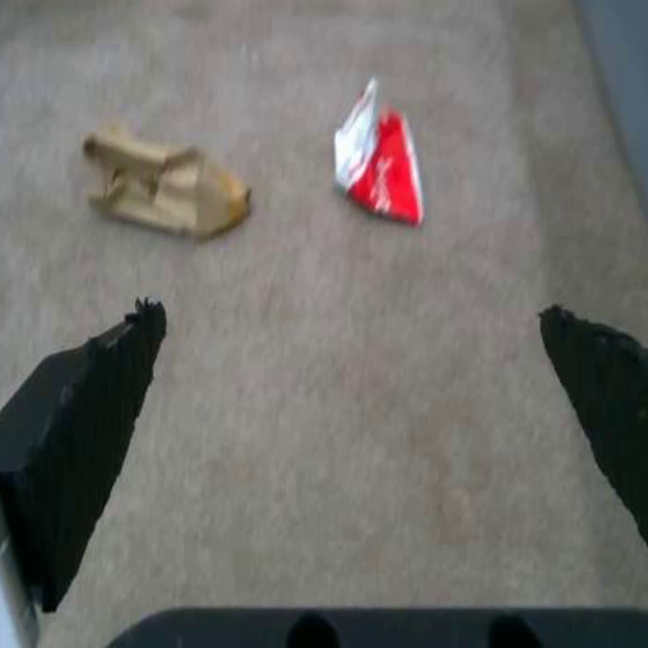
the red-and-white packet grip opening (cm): 10
